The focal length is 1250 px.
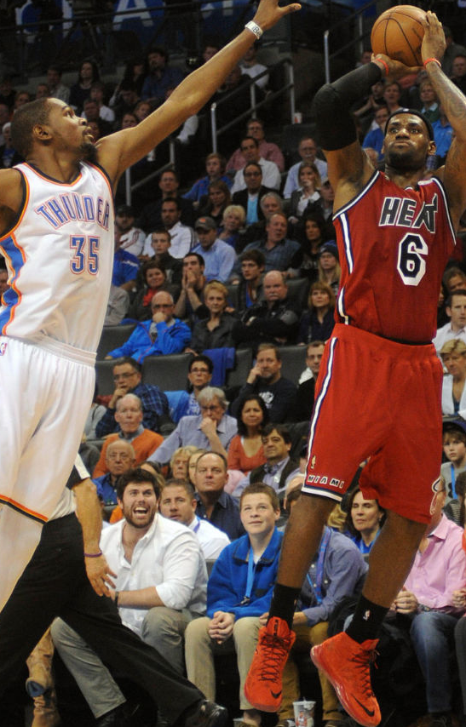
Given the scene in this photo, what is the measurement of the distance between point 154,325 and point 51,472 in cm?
798

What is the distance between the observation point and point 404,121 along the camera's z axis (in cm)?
500

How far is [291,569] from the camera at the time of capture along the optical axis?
4.97 meters

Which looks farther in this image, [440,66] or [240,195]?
[240,195]

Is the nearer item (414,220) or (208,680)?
(414,220)

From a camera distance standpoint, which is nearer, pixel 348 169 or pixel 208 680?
pixel 348 169

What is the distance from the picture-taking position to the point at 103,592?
5924mm

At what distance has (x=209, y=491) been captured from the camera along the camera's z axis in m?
9.06

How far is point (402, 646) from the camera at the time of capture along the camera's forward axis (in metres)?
7.46

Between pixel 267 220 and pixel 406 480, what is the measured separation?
8602 millimetres

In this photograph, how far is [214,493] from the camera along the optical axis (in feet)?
29.8

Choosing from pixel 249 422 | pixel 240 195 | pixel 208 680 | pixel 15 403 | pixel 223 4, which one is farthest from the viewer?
pixel 223 4

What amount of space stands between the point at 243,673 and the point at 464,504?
1.84 m

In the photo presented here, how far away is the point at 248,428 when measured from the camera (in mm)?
10123

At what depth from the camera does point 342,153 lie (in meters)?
4.96

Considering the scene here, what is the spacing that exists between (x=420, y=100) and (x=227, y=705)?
7.66 m

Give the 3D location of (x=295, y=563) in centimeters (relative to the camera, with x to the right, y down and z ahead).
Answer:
(25, 79, 495)

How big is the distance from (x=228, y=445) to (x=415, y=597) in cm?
328

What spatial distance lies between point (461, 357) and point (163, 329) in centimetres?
358

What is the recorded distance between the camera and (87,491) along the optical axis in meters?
5.93

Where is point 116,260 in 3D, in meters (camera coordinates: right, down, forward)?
(-1.34, -1.18, 14.34)

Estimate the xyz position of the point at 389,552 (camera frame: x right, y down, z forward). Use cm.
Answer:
(63, 77, 507)

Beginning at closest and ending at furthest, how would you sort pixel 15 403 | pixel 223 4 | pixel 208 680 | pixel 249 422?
pixel 15 403 → pixel 208 680 → pixel 249 422 → pixel 223 4
